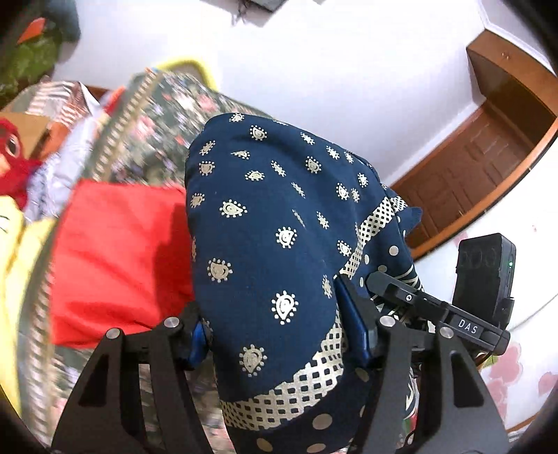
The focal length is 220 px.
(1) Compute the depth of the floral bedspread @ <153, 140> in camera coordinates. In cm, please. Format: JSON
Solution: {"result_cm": 35.0}
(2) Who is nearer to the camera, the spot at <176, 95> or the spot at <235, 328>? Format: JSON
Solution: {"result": "spot at <235, 328>"}
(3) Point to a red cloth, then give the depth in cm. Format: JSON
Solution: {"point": [119, 258], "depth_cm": 21.7}
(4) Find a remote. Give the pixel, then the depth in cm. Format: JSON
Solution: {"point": null, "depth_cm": null}
